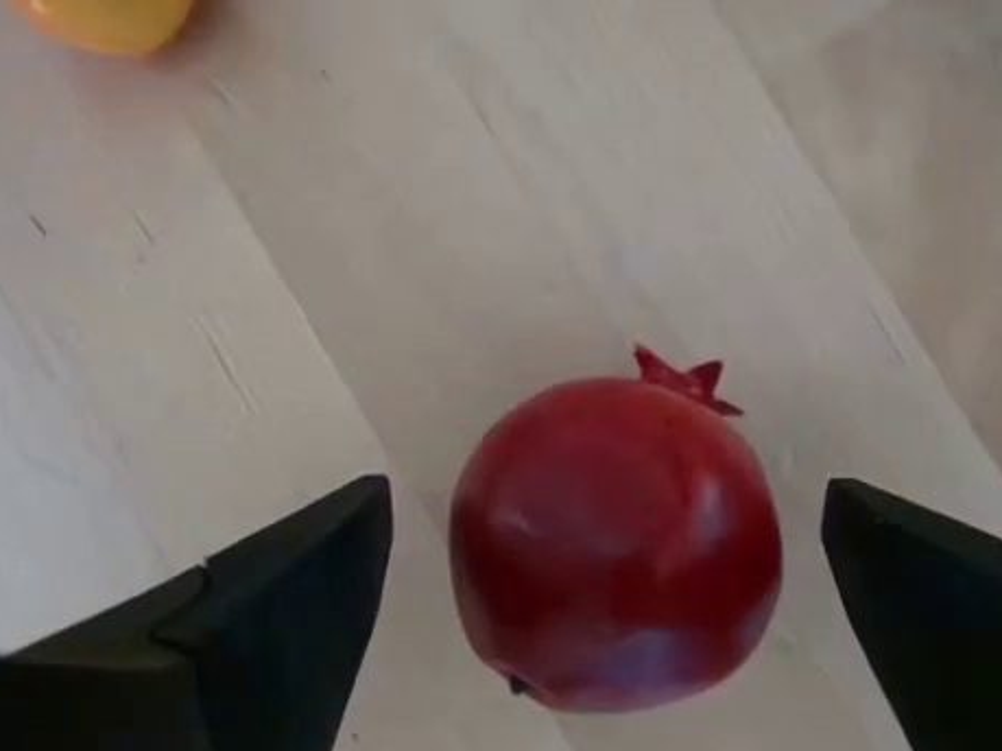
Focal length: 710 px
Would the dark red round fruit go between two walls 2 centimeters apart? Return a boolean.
false
